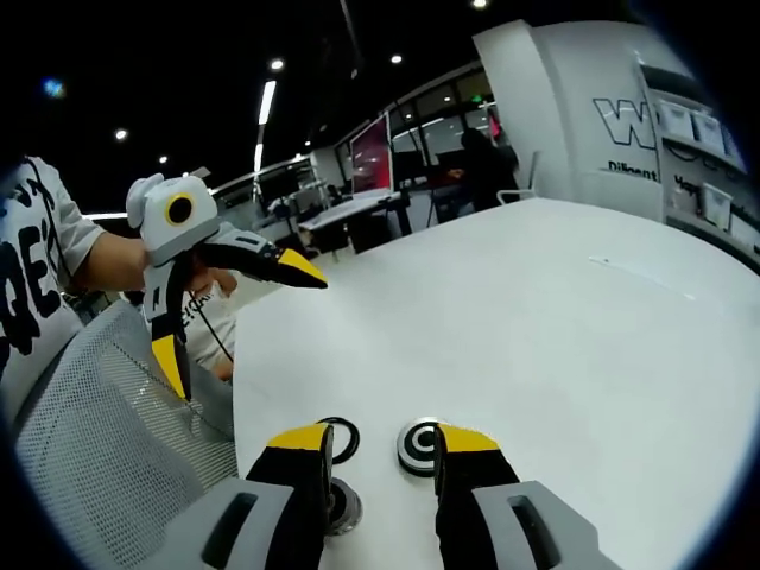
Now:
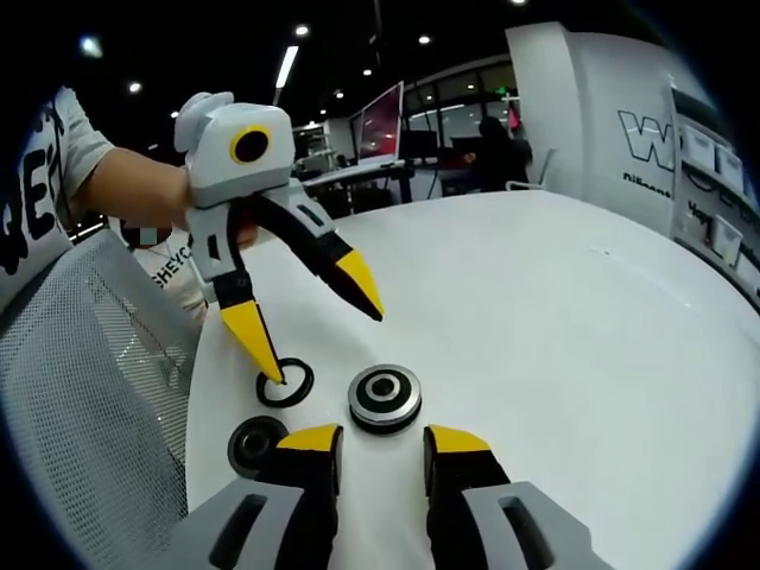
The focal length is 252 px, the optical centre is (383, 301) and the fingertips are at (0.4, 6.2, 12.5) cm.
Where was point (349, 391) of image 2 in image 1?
[398, 440]
